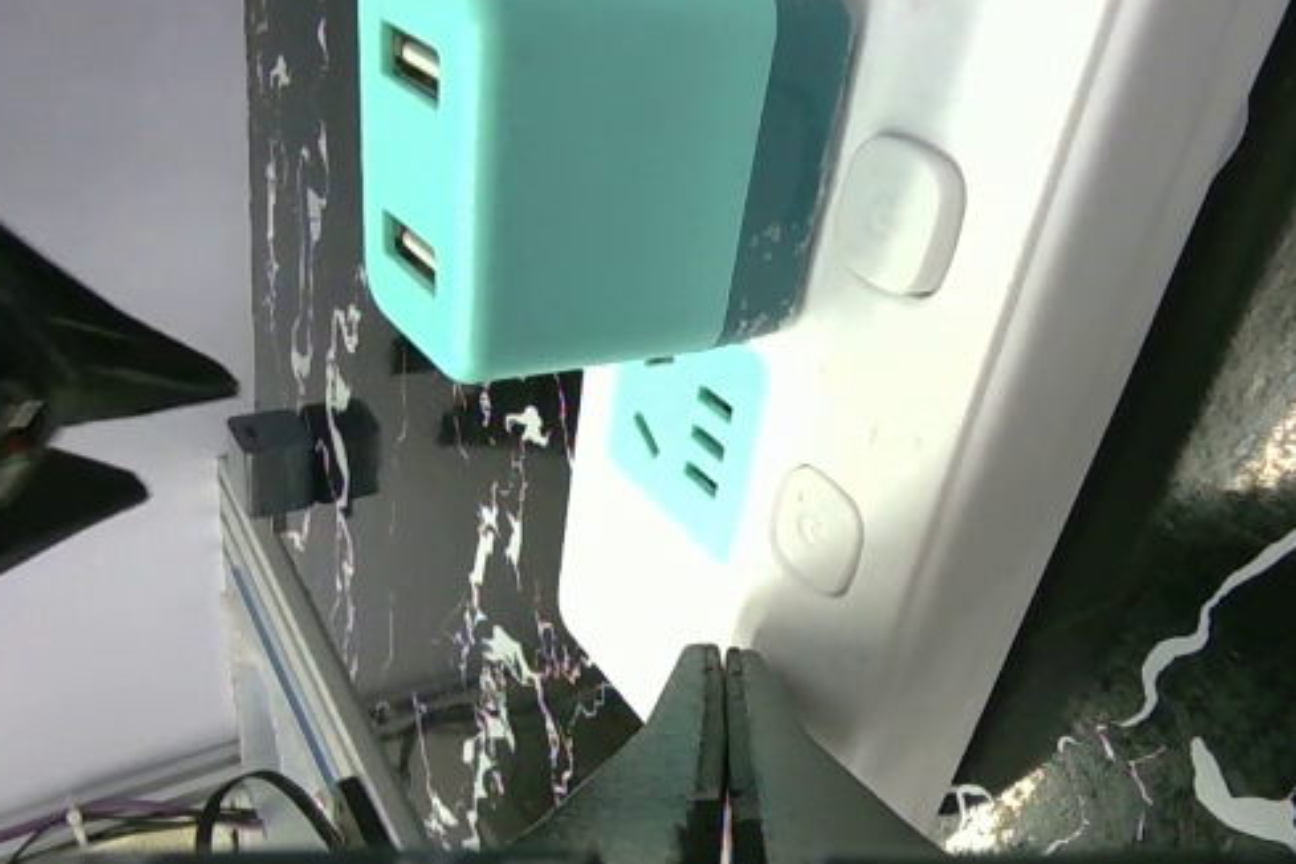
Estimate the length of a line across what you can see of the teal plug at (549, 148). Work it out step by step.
True size: about 4.9 cm
Edges: (361, 148), (833, 148)
Size in pixels = 833 - 361 = 472 px
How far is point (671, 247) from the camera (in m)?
0.106
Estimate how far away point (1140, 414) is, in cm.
12.7
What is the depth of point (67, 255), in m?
0.454
